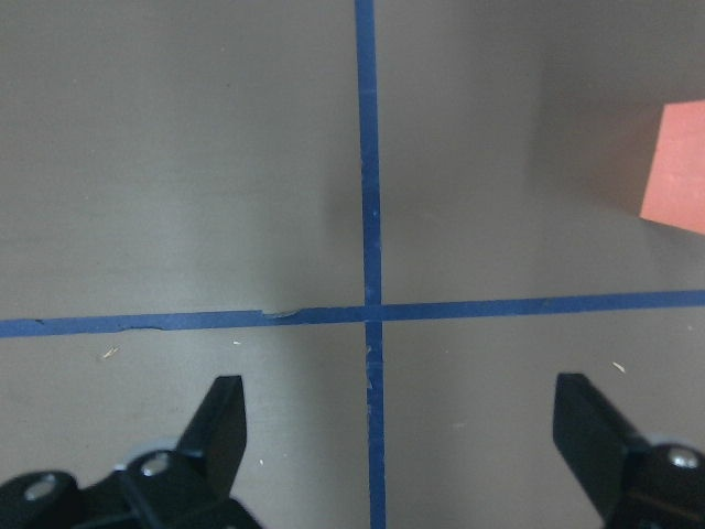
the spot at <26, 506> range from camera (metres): 0.09
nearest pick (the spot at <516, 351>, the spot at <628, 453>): spot at <628, 453>
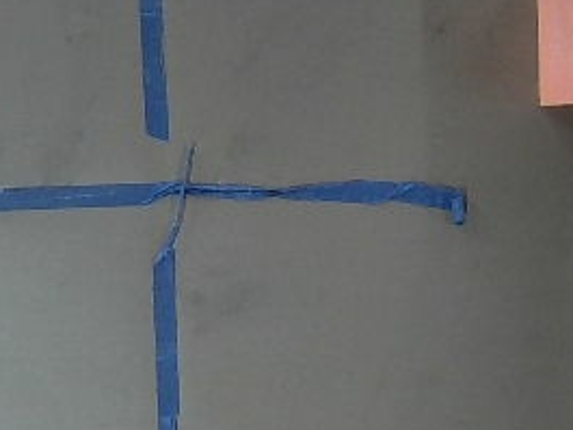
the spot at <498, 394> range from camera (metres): 0.46
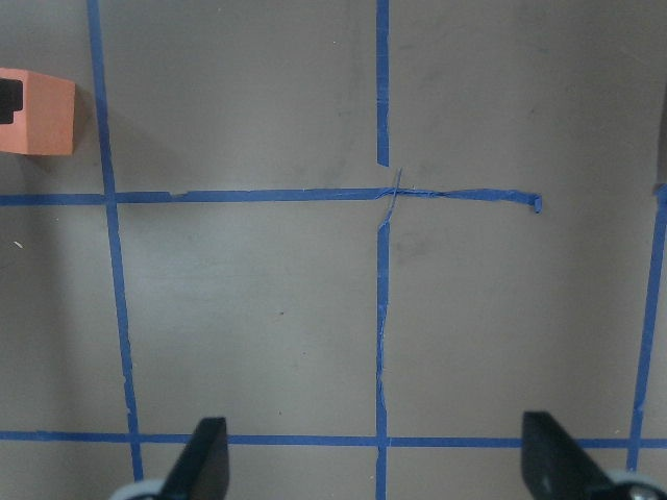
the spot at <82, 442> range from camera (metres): 0.48
